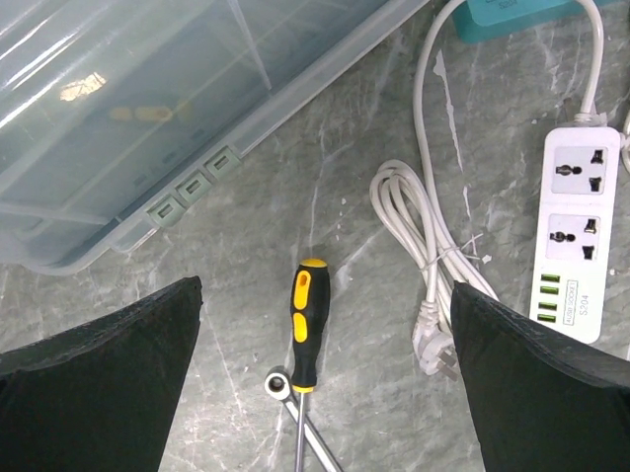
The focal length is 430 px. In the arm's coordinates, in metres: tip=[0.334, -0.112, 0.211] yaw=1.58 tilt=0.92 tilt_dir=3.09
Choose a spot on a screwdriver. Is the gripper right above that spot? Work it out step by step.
Screwdriver: pixel (310, 289)
Where the gripper would land: (315, 268)
Offset right in the image ~ -0.003 m
Offset up in the image ~ -0.016 m
Image right, in the arm's axes = (cos(yaw), sin(yaw)) = (cos(1.58), sin(1.58)) = (-0.009, 1.000)
Image up, in the arm's axes = (-sin(yaw), cos(yaw)) = (-1.000, -0.009)
Move = offset right * image right + offset up * image up = -0.003 * (-0.009, 1.000) + (-0.016) * (-1.000, -0.009) = (0.016, -0.003) m
Target = tip + move = (0.334, -0.112) + (0.016, -0.003) = (0.350, -0.115) m
Distance to move = sqrt(0.016**2 + (-0.003)**2) = 0.016 m
Lined up (within 0.02 m)? 0.016 < 0.02, so yes
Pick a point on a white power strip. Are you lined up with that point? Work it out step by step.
White power strip: pixel (580, 148)
Where the gripper would land: (315, 268)
Offset right in the image ~ 0.188 m
Offset up in the image ~ 0.088 m
Image right, in the arm's axes = (cos(yaw), sin(yaw)) = (cos(1.58), sin(1.58)) = (-0.009, 1.000)
Image up, in the arm's axes = (-sin(yaw), cos(yaw)) = (-1.000, -0.009)
Move = offset right * image right + offset up * image up = 0.188 * (-0.009, 1.000) + 0.088 * (-1.000, -0.009) = (-0.090, 0.187) m
Target = tip + move = (0.334, -0.112) + (-0.090, 0.187) = (0.244, 0.075) m
Distance to move = sqrt((-0.090)**2 + 0.187**2) = 0.208 m
Lined up (within 0.02 m)? 0.208 >= 0.02, so no
